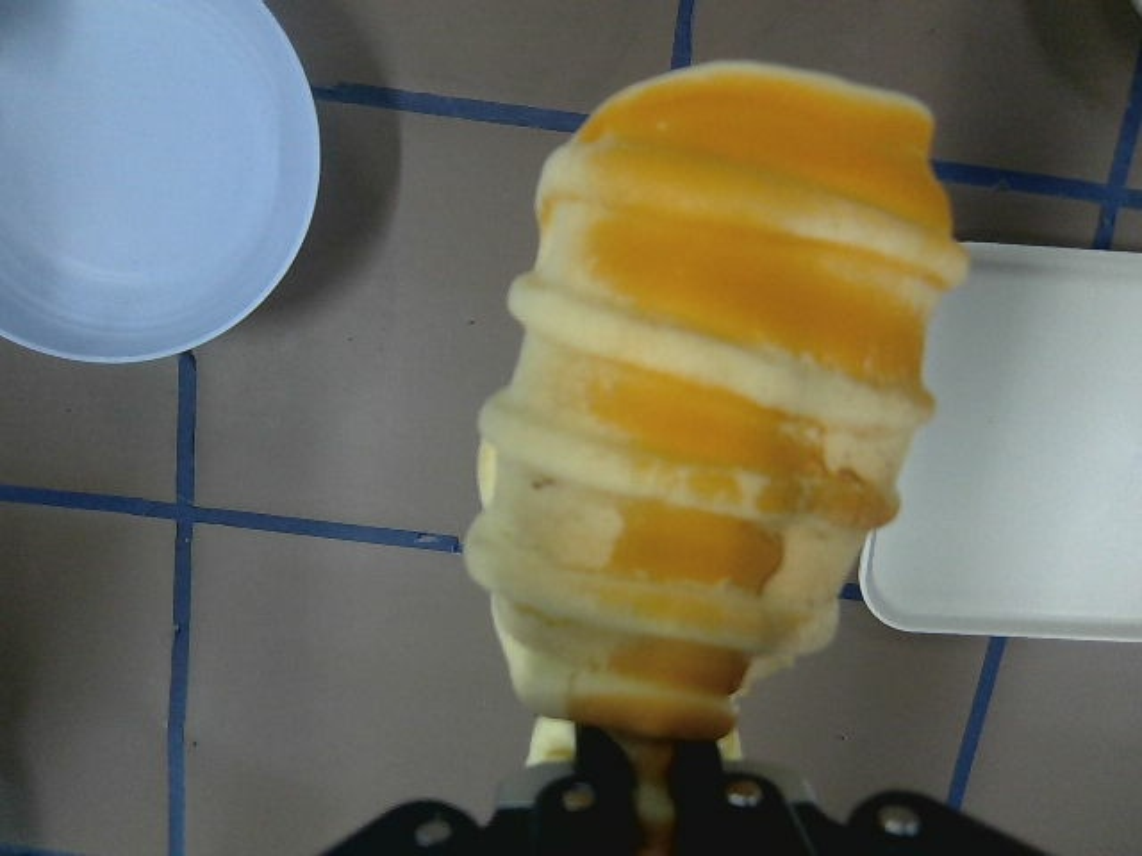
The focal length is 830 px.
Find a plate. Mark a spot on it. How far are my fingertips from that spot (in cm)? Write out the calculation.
Where the fingertips would meet: at (635, 726), depth ≈ 16.0 cm
Plate: at (1012, 539), depth ≈ 48.0 cm
Ahead = object depth - fingertip depth = 48.0 - 16.0 = 32.0 cm
Right of the fingertips ≈ 24.2 cm
Down from the fingertips ≈ 0.7 cm
Distance = sqrt(ahead^2 + right^2 + down^2) = sqrt(32.0^2 + 24.2^2 + 0.7^2) = 40.1 cm
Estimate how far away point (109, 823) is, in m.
0.523
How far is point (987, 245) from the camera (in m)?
0.442
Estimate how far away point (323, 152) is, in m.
0.435
